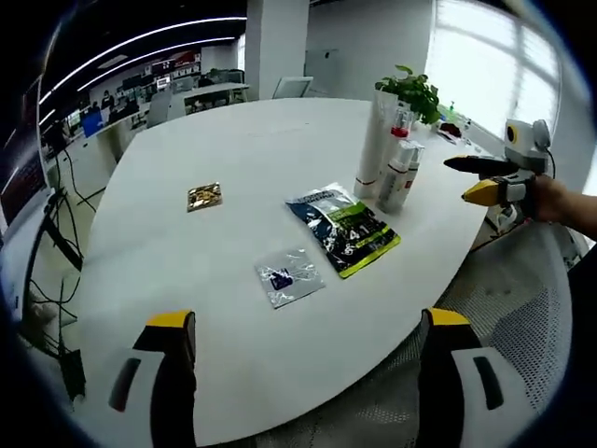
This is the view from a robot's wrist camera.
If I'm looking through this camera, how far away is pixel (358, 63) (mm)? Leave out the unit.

2158

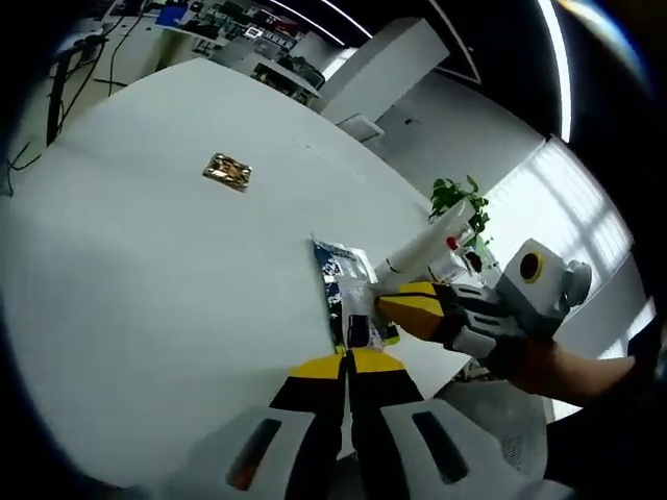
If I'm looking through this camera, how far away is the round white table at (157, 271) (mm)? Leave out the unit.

134

